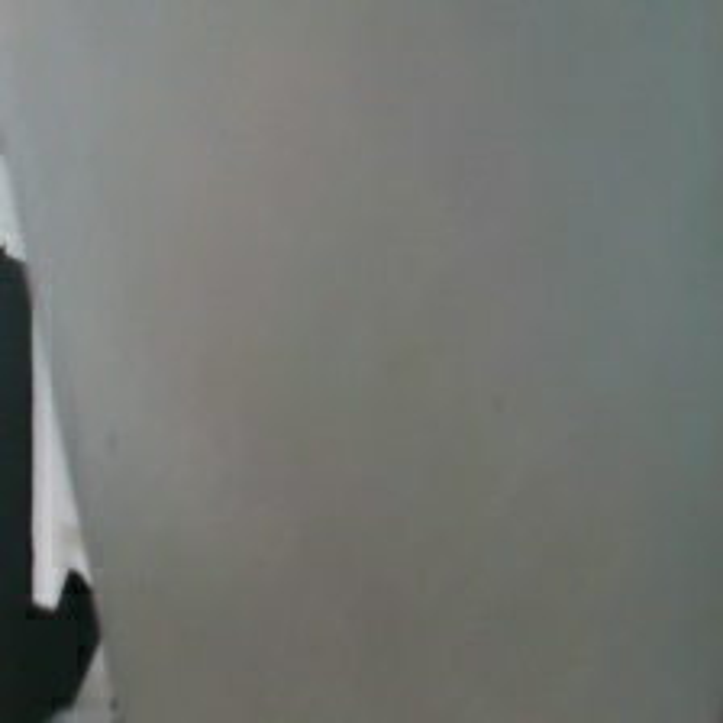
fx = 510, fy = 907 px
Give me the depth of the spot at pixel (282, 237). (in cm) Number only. 21.3
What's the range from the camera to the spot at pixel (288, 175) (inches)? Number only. 8.1
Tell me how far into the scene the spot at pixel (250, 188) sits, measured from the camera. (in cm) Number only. 20.7
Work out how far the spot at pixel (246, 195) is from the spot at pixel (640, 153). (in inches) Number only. 6.4
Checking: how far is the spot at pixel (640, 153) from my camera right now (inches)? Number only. 8.4
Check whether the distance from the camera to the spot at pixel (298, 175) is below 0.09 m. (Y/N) N
